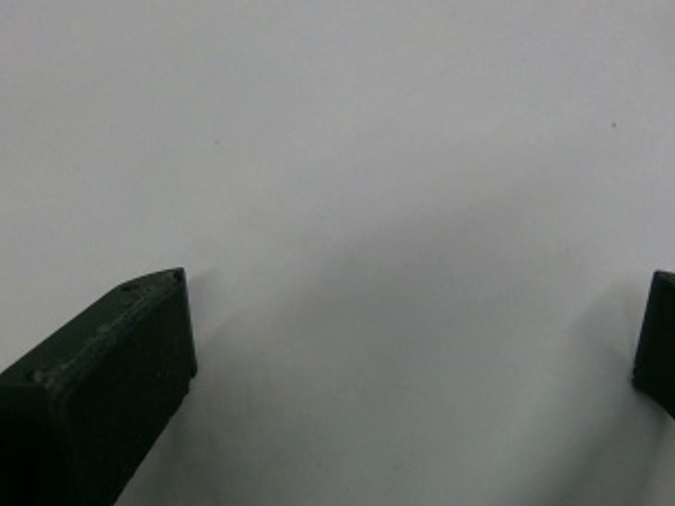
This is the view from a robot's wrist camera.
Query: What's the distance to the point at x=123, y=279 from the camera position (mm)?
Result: Approx. 113 millimetres
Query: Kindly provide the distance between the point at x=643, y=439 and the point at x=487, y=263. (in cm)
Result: Approx. 4.7 centimetres
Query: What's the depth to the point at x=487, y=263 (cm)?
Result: Approx. 10.8 centimetres
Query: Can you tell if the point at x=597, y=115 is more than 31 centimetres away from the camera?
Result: No
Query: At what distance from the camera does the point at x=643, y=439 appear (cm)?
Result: Approx. 8.8 centimetres
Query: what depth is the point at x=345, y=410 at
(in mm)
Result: Approx. 96 millimetres
